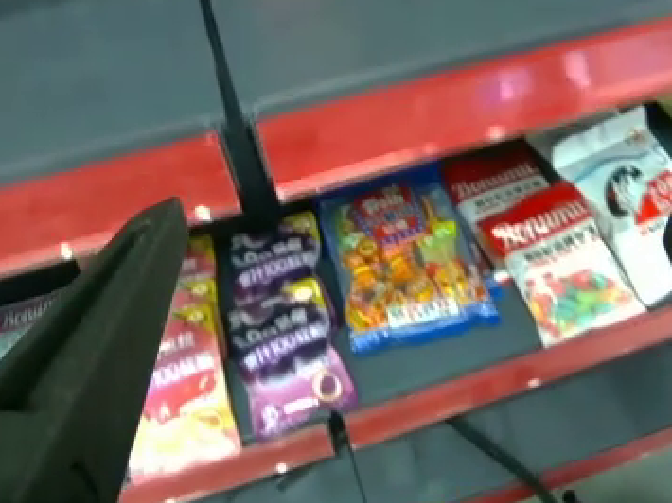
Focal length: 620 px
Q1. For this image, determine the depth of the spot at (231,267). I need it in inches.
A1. 29.1 inches

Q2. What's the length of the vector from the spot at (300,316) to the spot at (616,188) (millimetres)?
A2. 392 millimetres

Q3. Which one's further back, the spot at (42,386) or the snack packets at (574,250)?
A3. the snack packets at (574,250)

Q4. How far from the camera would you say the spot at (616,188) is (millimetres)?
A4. 694 millimetres

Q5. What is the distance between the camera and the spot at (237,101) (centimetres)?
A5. 31.2 centimetres

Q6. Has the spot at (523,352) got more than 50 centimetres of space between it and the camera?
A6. yep

